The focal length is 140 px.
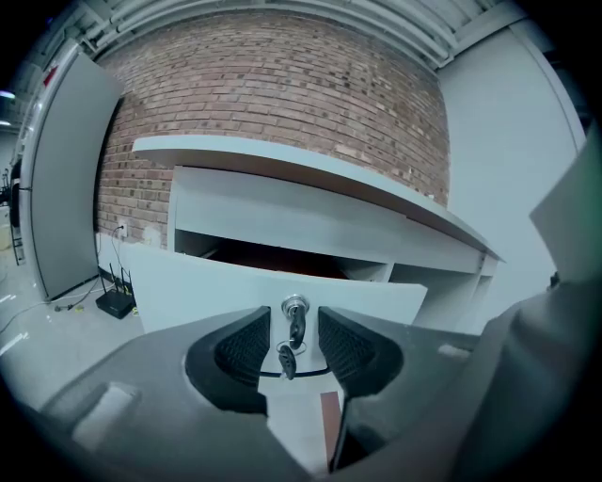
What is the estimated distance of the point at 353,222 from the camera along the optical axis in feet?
0.57

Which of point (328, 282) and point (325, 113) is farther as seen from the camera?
point (325, 113)

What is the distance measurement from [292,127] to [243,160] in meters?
0.71

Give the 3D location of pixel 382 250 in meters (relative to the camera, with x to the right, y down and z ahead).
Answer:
(0.124, 0.020, 0.187)

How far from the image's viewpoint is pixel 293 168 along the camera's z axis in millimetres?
109

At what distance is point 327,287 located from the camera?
107 millimetres

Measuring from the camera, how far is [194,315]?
0.323 feet

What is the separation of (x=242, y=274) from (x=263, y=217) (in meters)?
0.08

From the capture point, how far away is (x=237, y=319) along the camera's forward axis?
0.243 ft

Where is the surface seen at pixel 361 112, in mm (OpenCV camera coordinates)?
(383, -735, 631)

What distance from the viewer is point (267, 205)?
0.16m

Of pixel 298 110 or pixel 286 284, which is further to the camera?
pixel 298 110

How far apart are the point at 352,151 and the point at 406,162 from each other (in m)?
0.41

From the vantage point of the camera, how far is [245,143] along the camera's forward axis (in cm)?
8.9

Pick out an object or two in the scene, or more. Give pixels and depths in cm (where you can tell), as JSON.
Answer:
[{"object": "lock", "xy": [294, 308], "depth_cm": 10.1}, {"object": "key", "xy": [287, 357], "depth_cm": 10.6}, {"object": "brick wall", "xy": [281, 86]}]

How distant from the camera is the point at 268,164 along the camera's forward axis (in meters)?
0.11

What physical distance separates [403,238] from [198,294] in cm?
28.4

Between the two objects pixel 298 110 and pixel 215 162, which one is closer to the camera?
pixel 215 162
